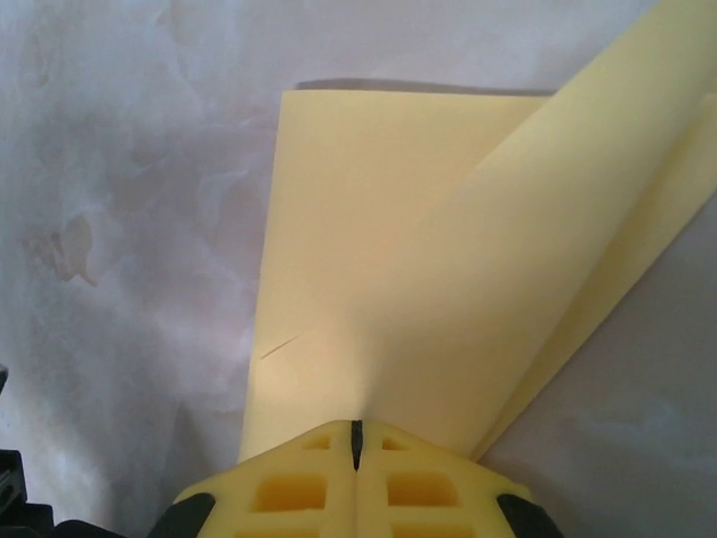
- real distance the spot at pixel (x=677, y=386) to the spot at pixel (x=59, y=193): 22 cm
- camera range to the spot at pixel (x=419, y=464): 7 cm
- camera-to-spot at pixel (x=281, y=346) distance: 11 cm
- the spot at pixel (x=212, y=250) depth (from camera): 13 cm
- depth of the spot at pixel (x=162, y=34): 14 cm
- depth of the spot at pixel (x=677, y=386): 6 cm
